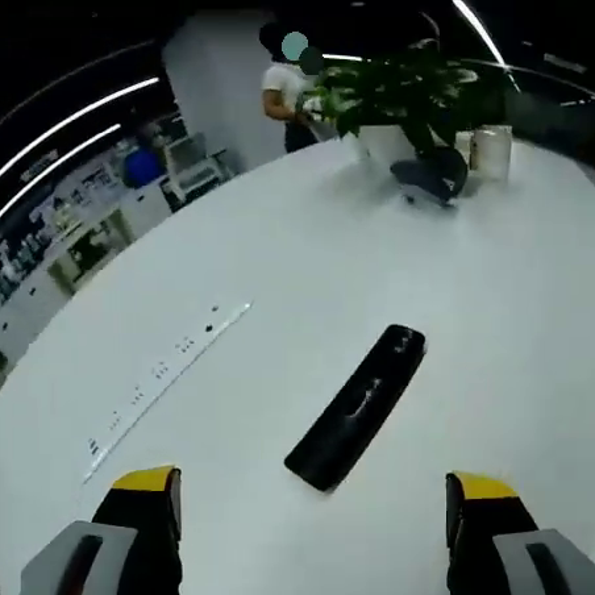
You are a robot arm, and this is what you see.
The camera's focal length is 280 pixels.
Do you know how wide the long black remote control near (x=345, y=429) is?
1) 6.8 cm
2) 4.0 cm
2

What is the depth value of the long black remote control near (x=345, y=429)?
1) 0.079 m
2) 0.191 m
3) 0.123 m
2

